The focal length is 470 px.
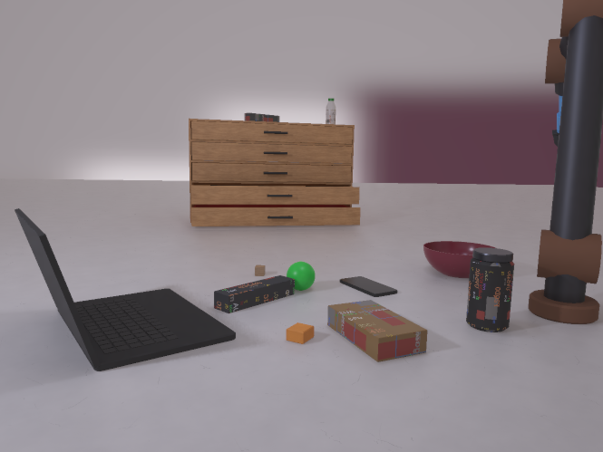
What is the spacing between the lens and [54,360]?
715mm

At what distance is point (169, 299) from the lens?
97.8 centimetres

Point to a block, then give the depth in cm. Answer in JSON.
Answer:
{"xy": [299, 333], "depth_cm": 78.1}

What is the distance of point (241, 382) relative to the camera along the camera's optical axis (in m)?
0.65

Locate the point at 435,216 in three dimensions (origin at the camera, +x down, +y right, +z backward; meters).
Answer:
(-0.049, 0.721, -2.511)

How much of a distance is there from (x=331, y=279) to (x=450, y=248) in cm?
39.3

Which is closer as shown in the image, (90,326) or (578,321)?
(90,326)

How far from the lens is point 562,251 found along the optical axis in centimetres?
89.3

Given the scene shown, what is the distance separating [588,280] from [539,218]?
1.79m

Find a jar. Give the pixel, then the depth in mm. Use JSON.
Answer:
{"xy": [490, 289], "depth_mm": 828}

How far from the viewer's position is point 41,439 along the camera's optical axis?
52.0 centimetres

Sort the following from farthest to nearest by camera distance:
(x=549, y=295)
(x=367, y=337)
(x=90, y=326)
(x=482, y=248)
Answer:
(x=549, y=295)
(x=482, y=248)
(x=90, y=326)
(x=367, y=337)

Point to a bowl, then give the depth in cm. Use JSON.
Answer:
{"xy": [452, 261], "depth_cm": 118.0}

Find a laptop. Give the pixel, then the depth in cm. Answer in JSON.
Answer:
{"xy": [125, 316], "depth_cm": 87.0}

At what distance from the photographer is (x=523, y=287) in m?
1.14

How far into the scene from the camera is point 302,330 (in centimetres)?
78.7

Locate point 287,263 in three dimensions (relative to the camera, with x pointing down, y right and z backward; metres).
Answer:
(0.107, -0.038, -1.371)

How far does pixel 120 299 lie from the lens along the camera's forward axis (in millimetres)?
971

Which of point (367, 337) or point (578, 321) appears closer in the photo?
point (367, 337)

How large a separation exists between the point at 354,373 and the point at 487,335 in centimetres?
29.4

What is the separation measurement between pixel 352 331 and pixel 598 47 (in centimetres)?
72.2
